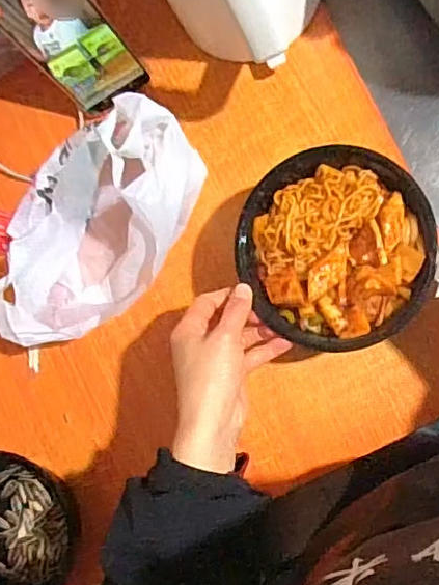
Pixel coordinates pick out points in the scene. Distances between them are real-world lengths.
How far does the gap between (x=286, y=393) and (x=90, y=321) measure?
0.687 feet

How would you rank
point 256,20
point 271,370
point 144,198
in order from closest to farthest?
point 256,20, point 144,198, point 271,370

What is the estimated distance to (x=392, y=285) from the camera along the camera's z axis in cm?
48.9

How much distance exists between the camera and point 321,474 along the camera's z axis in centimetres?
57.7

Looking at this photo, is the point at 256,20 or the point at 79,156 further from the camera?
the point at 79,156

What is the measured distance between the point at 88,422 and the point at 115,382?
0.180 feet

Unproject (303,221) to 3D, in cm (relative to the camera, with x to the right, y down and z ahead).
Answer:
(7.6, -5.9, 51.3)

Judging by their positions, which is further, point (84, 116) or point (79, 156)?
point (84, 116)

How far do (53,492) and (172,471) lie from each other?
0.295 meters

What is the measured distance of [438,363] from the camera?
54.6 cm

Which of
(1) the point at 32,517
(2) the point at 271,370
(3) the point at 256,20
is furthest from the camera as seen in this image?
(1) the point at 32,517

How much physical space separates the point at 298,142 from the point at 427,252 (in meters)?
0.201

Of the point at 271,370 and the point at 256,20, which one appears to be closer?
the point at 256,20

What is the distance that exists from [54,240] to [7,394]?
20.1cm

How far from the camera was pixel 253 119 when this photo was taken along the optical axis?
0.631m

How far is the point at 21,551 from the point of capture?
67.2 centimetres

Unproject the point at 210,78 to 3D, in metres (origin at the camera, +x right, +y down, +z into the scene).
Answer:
(-0.002, -0.215, 0.647)

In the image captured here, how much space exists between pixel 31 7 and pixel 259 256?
0.924 ft

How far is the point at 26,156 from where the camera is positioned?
71.8 cm

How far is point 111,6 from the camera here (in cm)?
70.3

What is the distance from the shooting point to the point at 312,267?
20.21 inches

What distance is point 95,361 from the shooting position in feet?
2.183

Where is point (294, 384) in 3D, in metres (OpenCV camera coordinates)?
(0.080, 0.097, 0.593)
